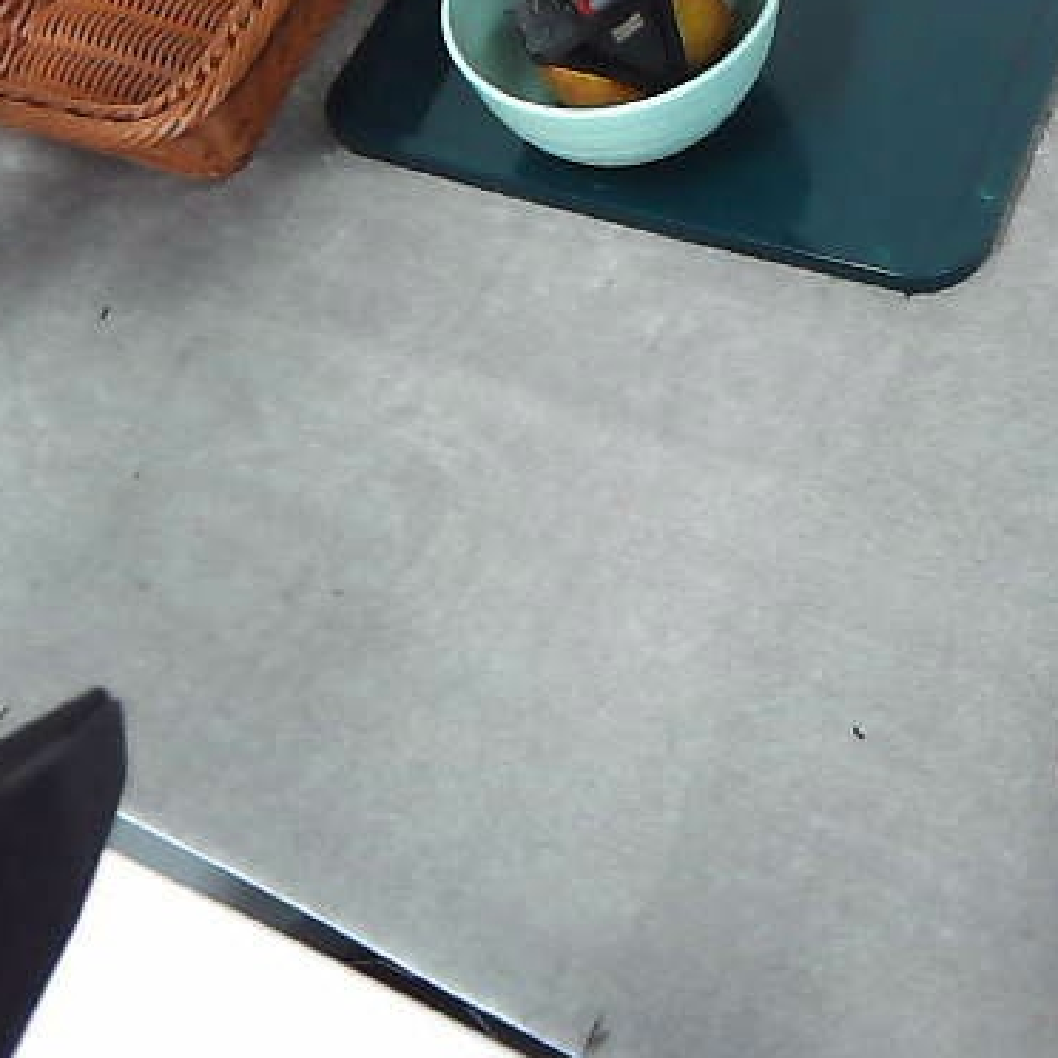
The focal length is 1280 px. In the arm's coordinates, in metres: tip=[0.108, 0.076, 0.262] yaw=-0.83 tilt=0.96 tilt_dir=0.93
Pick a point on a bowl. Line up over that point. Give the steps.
Bowl: pixel (513, 98)
Spot straight below the gripper: (834, 1043)
Offset right in the picture ≈ -0.081 m
Offset up in the picture ≈ 0.296 m
Picture right, in the arm's axes = (cos(yaw), sin(yaw)) = (cos(-0.83), sin(-0.83)) = (0.675, -0.738)
Picture up, in the arm's axes = (-sin(yaw), cos(yaw)) = (0.738, 0.675)
Move = offset right · picture right + offset up · picture up = -0.081 · (0.675, -0.738) + 0.296 · (0.738, 0.675) = (0.164, 0.260) m
Goal = tip + move = (0.108, 0.076) + (0.164, 0.260) = (0.272, 0.336) m
Distance to move = √(0.164² + 0.260²) = 0.307 m
Lined up to begin with (within 0.02 m)? 0.307 ≥ 0.02, so no
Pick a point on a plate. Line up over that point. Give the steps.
Plate: pixel (914, 58)
Spot straight below the gripper: (834, 1043)
Offset right in the picture ≈ 0.058 m
Offset up in the picture ≈ 0.323 m
Picture right, in the arm's axes = (cos(yaw), sin(yaw)) = (cos(-0.83), sin(-0.83)) = (0.675, -0.738)
Picture up, in the arm's axes = (-sin(yaw), cos(yaw)) = (0.738, 0.675)
Move = offset right · picture right + offset up · picture up = 0.058 · (0.675, -0.738) + 0.323 · (0.738, 0.675) = (0.278, 0.175) m
Goal = tip + move = (0.108, 0.076) + (0.278, 0.175) = (0.386, 0.251) m
Distance to move = √(0.278² + 0.175²) = 0.328 m
Lined up to begin with (within 0.02 m)? 0.328 ≥ 0.02, so no
